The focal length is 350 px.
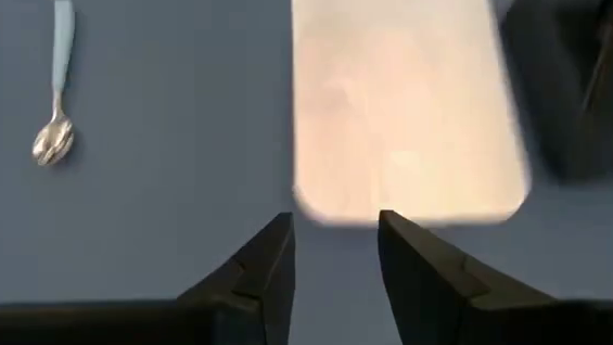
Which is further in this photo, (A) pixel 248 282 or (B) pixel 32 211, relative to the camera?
(B) pixel 32 211

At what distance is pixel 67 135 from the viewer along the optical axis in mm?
278

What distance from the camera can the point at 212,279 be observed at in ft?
0.22

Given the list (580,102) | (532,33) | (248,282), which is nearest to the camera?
(248,282)

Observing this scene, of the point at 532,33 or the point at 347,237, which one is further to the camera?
the point at 532,33

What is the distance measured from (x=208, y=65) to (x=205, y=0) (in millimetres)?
72

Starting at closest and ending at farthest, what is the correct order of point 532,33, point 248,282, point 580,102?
point 248,282 < point 580,102 < point 532,33

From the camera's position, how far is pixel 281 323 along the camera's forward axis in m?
0.09

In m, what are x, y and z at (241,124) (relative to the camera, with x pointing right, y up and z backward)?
(-0.055, 0.041, -0.298)

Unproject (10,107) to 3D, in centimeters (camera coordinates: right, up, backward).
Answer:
(-25.3, 5.5, -29.3)

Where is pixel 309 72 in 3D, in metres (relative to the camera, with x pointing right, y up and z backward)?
(0.003, 0.087, -0.306)

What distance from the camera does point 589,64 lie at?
0.31 m

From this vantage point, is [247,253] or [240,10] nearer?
[247,253]

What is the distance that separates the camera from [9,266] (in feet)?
0.84

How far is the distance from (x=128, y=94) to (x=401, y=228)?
0.29 m

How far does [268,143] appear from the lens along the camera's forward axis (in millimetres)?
294

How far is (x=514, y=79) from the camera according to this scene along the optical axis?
0.32 meters

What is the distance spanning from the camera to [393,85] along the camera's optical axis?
305 millimetres

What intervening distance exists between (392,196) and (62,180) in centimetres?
26.4

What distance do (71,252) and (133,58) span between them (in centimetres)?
17.2

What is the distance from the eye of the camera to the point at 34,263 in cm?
25.9

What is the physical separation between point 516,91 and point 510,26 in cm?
6.2

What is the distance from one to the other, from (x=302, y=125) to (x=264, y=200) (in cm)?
7.0
